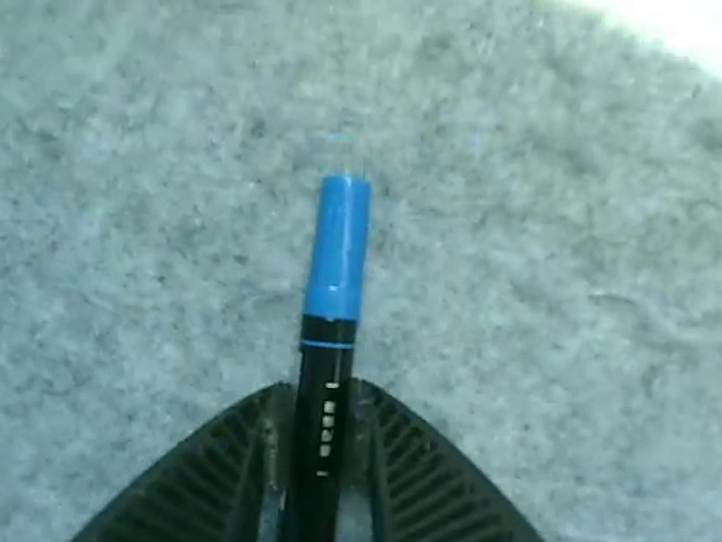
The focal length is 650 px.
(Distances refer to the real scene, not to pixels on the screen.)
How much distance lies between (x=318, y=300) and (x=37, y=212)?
60mm

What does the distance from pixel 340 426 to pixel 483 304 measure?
0.111 ft

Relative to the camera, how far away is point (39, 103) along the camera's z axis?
130 millimetres

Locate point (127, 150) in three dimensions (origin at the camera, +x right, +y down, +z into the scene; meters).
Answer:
(-0.046, -0.023, 0.128)

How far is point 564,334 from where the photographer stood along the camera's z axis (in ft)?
0.387

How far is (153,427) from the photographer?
0.126 meters

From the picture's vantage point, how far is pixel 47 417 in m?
0.128

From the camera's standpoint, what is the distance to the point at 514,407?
11.8cm

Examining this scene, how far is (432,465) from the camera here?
10.0cm

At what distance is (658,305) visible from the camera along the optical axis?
0.381ft

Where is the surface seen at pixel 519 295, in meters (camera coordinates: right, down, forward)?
(0.029, 0.004, 0.119)

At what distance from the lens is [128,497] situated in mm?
92

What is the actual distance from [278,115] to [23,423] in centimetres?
7.8

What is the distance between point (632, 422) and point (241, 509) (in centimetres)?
6.9

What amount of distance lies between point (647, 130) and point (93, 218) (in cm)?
10.5

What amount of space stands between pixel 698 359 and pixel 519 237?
0.037 metres

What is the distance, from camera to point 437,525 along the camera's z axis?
9.0 cm

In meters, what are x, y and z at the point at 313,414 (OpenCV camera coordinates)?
(-0.008, 0.025, 0.112)
